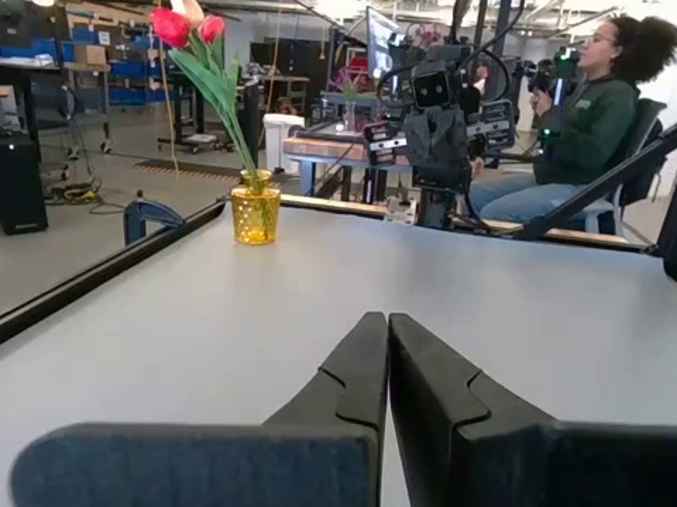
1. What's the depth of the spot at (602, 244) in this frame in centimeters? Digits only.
74.1
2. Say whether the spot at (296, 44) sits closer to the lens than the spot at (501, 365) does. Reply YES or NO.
NO
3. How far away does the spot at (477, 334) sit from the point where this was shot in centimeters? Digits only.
46.6
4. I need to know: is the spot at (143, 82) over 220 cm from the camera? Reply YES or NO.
YES
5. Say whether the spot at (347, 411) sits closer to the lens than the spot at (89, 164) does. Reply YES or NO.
YES
